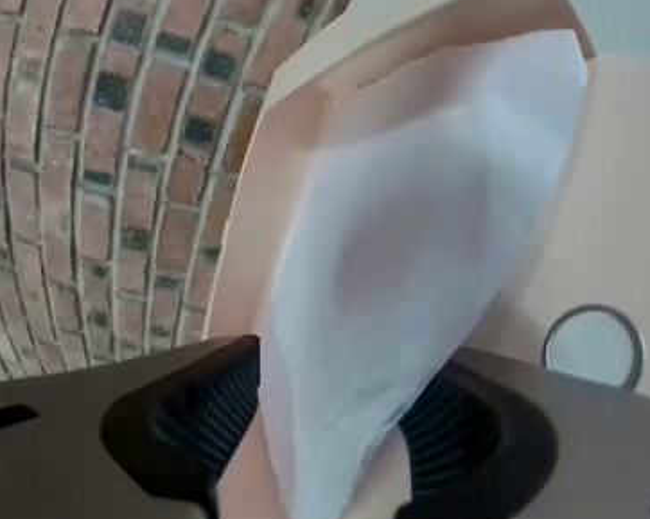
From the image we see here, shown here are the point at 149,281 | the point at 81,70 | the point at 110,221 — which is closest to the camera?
the point at 81,70

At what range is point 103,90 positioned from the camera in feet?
0.784

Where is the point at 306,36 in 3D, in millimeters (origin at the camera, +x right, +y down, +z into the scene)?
(-24, -287, 279)

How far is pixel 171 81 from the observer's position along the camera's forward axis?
0.264 m

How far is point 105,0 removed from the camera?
0.174 meters

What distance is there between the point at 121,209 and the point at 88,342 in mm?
340

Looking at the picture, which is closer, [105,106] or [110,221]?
[105,106]

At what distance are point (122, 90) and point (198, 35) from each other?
0.393 feet

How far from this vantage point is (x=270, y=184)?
0.792 feet

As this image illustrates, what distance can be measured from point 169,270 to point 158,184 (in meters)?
0.154

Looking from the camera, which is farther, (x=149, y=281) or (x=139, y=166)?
(x=149, y=281)

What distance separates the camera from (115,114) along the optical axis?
26.2 cm

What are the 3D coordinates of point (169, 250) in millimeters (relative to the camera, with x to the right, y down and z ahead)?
(-249, -7, 403)

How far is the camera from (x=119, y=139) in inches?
11.10

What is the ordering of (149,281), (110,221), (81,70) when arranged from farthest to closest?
(149,281) → (110,221) → (81,70)

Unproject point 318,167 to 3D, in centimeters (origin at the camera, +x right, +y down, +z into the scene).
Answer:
(-0.6, -8.1, 23.2)

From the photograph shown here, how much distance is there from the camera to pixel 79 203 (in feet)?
1.018

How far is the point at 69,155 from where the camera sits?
0.877ft

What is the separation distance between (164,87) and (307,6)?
215 millimetres

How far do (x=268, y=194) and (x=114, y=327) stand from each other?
466 millimetres

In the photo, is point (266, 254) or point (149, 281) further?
point (149, 281)

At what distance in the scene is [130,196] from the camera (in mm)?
332

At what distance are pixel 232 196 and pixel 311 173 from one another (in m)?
0.192
